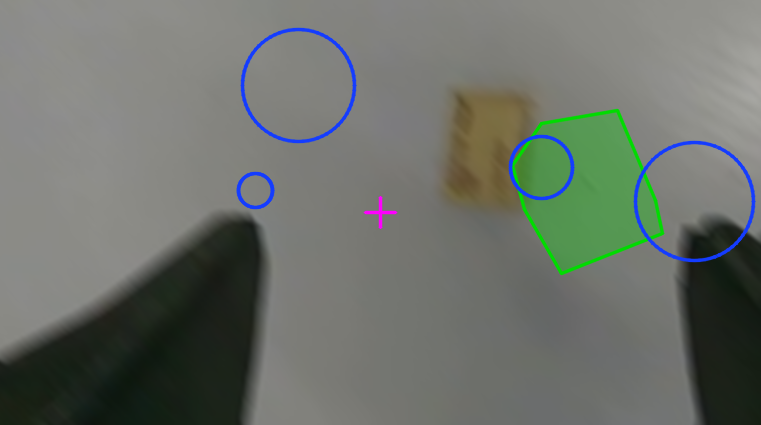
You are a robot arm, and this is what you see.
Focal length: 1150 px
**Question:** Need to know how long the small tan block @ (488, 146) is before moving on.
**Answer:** 3.2 centimetres

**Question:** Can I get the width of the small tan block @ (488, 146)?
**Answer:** 2.2 centimetres

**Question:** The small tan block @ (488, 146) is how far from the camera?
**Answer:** 32.2 centimetres

